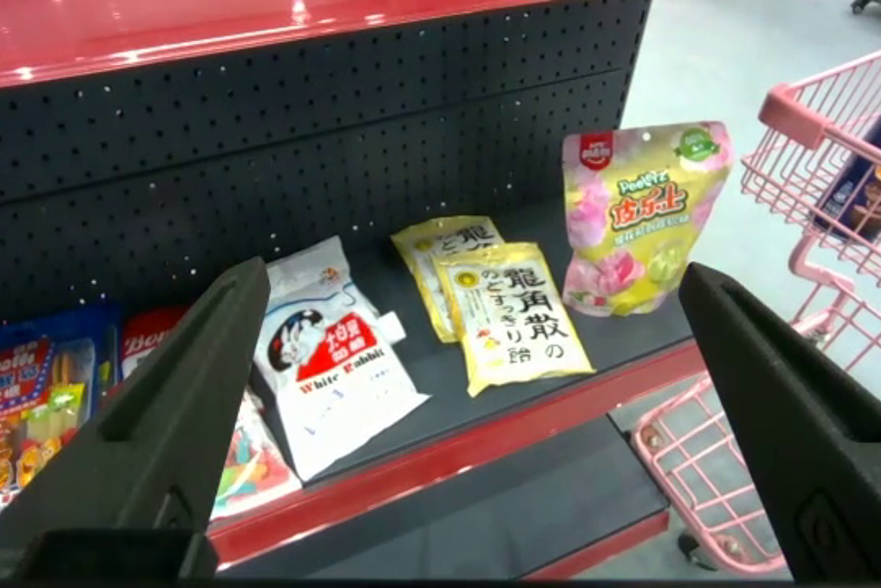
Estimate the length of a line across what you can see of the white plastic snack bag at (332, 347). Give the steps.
Real size ≈ 11.9 cm
Endpoints: (269, 383), (377, 322)
Size in the image = √((377 - 269)² + (383 - 322)²) = 124 px
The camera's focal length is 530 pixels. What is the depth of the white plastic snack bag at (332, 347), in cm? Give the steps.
Depth = focal length × real size / size in the image = 530 × 11.9 / 124 = 50.9 cm
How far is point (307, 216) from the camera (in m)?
0.621
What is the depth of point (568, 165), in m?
0.512
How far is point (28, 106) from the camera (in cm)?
44.6
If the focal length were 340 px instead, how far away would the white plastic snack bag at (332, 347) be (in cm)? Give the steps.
Depth = focal length × real size / size in the image = 340 × 11.9 / 124 = 32.6 cm
